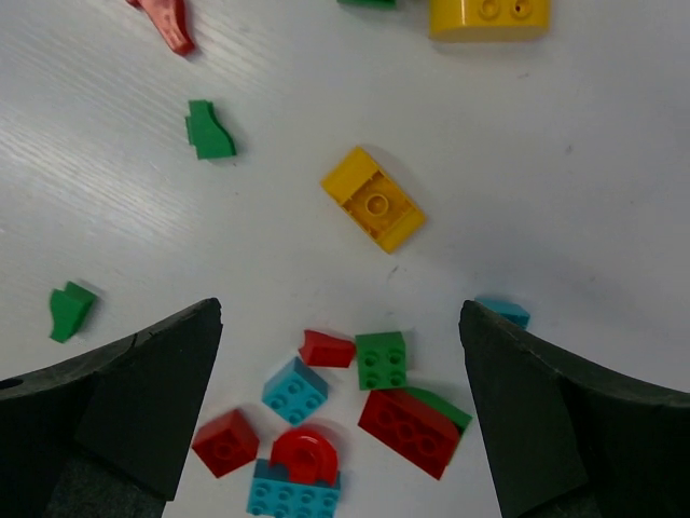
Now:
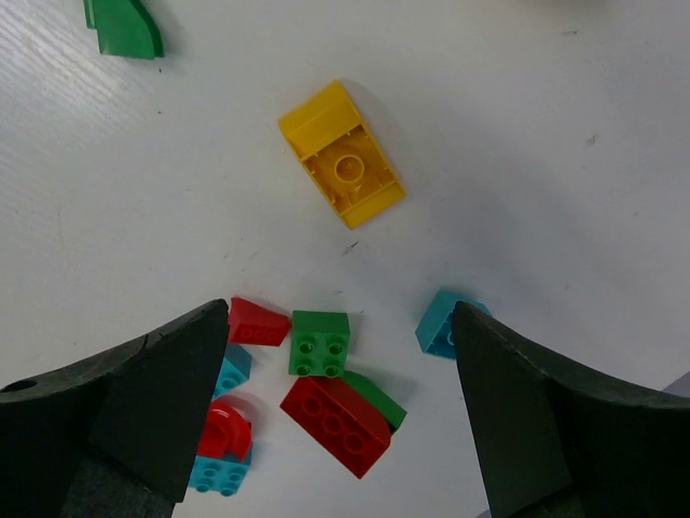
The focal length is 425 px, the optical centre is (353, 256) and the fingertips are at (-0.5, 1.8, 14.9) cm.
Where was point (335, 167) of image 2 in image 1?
[366, 205]
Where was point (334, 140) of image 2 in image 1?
[362, 185]
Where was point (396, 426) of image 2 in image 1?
[463, 427]
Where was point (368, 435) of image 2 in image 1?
[437, 434]
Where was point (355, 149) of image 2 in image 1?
[379, 191]
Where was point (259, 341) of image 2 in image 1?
[330, 364]
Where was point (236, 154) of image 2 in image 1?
[293, 213]
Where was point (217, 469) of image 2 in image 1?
[312, 496]
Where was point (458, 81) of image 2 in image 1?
[447, 128]
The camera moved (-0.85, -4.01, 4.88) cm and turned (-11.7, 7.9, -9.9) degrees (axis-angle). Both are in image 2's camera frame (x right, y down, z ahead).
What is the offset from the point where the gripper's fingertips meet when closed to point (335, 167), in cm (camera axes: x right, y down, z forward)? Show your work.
Match in image 1: (366, 205)
Lens distortion: small
With the camera's turn undone = (366, 205) rotated by (11.7, -7.9, 9.9) degrees = (323, 111)
Parallax in y = 111 - 167 = -56 px
Pixels from centre = 111 - 256 = -145 px
Depth = (focal length · move down - pixels from centre · move ahead) / parallax = (425 · (-4.01) - (-145) · 4.88) / (-56) = (-1704.25 - (-707.6)) / (-56) = -996.65 / (-56) = 17.8 cm
Right of the camera = (x - centre x) · depth / focal length = (335 - 353) · 17.8 / 425 = -0.8 cm
Down from the camera = (y - centre y) · depth / focal length = (167 - 256) · 17.8 / 425 = -3.7 cm
From the fingertips = (right, down, depth) - fingertips = (-0.8, -3.7, 17.8) - (-0.5, 1.8, 14.9) = (-0.3, -5.5, 2.9) cm
Would the fingertips close on that exact spot? no
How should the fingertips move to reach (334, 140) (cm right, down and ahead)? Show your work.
Match in image 1: (362, 185)
Lens distortion: small
With the camera's turn undone = (362, 185) rotated by (11.7, -7.9, 9.9) degrees = (323, 89)
Parallax in y = 89 - 140 = -51 px
Pixels from centre = 89 - 256 = -167 px
Depth = (focal length · move down - pixels from centre · move ahead) / parallax = (425 · (-4.01) - (-167) · 4.88) / (-51) = (-1704.25 - (-814.96)) / (-51) = -889.29 / (-51) = 17.4 cm
Right of the camera = (x - centre x) · depth / focal length = (334 - 353) · 17.4 / 425 = -0.8 cm
Down from the camera = (y - centre y) · depth / focal length = (140 - 256) · 17.4 / 425 = -4.7 cm
From the fingertips = (right, down, depth) - fingertips = (-0.8, -4.7, 17.4) - (-0.5, 1.8, 14.9) = (-0.3, -6.5, 2.5) cm
Would the fingertips close on that exact spot? no
